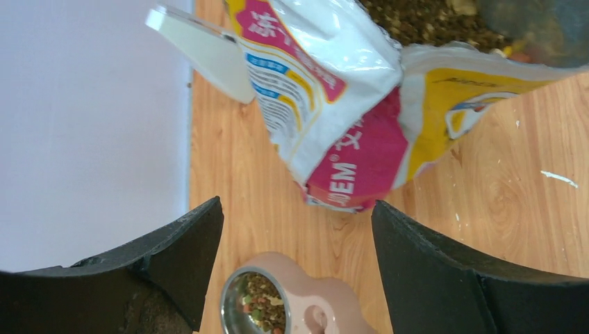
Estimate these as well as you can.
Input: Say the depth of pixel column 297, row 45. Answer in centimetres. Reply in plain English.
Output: Pixel column 297, row 45 sits 17.7 centimetres from the camera.
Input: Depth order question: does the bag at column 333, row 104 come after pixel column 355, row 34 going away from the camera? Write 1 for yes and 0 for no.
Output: 1
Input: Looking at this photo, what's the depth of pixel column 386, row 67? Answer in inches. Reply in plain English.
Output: From the viewpoint of this photo, pixel column 386, row 67 is 6.3 inches away.
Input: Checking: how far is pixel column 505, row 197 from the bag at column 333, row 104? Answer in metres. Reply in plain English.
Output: Straight-line distance, pixel column 505, row 197 to the bag at column 333, row 104: 0.266 metres.
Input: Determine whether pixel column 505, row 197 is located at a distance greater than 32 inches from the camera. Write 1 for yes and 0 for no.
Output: 0
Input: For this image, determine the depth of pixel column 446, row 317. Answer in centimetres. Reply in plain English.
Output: Pixel column 446, row 317 lies at roughly 7.5 centimetres from the camera.
